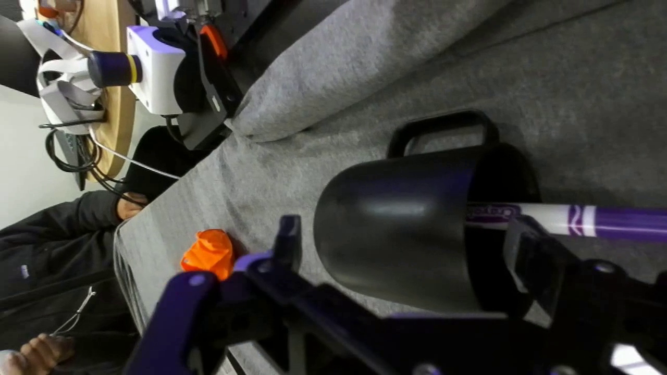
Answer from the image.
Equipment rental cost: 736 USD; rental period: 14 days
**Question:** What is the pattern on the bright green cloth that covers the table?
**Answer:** The cloth covering the table is grey, not bright green, and appears plain.

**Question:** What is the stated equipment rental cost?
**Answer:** 736 USD

**Question:** Tell me how far into the scene the point at (365, 67) sits, measured from the camera. Use centimeters. Roughly is fine.
**Answer:** Depth: 23 cm.

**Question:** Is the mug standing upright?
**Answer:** No, the mug is lying on its side.

**Question:** distance camera the spot at (441, 282)
Use centimeters. Roughly is fine.
**Answer:** The camera is 16 cm from the spot at (441, 282).

**Question:** Roughly how much farther back than the spot at (193, 303) is the black mug at (396, 223)? Use centimeters. Roughly is fine.
**Answer:** Roughly 8 cm.

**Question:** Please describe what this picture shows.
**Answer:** A dark mug lies on its side on a grey cloth with a marker extending from its opening, near a crumpled orange object, dark gripper parts, a seated person in dark clothing and some robotic equipment.

